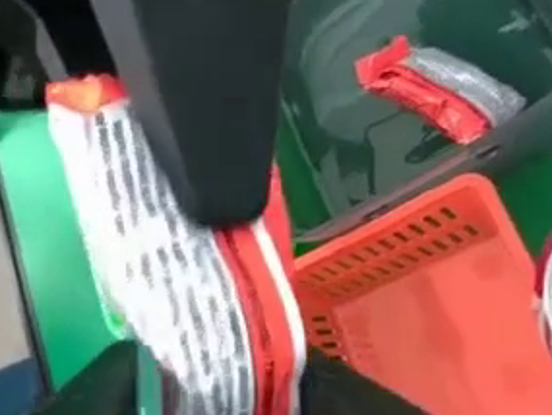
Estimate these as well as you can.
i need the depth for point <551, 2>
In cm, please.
29.9 centimetres
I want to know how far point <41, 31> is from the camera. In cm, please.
10.9 centimetres
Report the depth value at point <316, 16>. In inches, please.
14.5 inches
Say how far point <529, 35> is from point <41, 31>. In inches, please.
9.9 inches
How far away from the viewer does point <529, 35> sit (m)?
0.308 metres
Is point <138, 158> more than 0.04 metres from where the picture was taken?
yes
